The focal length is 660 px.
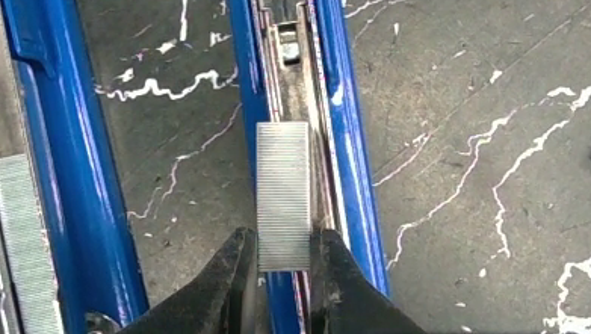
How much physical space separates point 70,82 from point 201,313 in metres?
0.12

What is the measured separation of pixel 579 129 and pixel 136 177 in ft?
0.44

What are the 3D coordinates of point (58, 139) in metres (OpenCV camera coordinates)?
(-0.067, -0.008, 0.187)

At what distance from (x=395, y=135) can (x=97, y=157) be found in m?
0.09

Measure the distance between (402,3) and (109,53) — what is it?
0.292ft

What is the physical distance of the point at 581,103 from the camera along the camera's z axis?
0.19m

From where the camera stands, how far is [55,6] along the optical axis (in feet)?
0.62

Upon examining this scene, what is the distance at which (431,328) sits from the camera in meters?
0.20

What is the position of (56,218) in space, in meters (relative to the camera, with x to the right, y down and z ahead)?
(-0.064, 0.014, 0.179)

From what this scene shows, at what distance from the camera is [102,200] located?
19.3 cm

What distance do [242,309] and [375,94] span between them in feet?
0.34

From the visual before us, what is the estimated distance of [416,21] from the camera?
0.19 m

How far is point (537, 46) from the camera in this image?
0.19 m

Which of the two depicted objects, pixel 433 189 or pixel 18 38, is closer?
pixel 18 38

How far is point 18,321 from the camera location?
173mm

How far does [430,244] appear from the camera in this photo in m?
0.20

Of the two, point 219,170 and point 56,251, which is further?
point 219,170

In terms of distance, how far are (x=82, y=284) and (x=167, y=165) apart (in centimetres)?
4.2

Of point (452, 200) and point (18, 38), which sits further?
point (452, 200)

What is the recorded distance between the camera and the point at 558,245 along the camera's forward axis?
7.65 inches

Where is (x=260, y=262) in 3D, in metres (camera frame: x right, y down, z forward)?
(-0.008, 0.022, 0.149)
